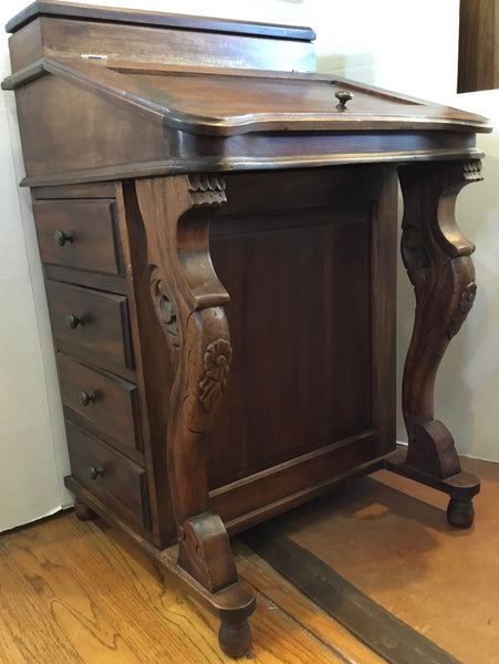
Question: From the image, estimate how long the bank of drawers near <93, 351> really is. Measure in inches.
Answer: 18 inches.

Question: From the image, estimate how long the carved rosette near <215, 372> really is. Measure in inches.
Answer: 3 inches.

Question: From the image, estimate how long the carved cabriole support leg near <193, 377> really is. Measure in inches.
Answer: 22 inches.

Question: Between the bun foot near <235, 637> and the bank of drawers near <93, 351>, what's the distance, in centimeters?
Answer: 43 centimeters.

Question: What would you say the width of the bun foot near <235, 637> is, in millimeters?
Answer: 41 millimeters.

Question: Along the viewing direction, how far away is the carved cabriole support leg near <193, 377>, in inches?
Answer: 46 inches.

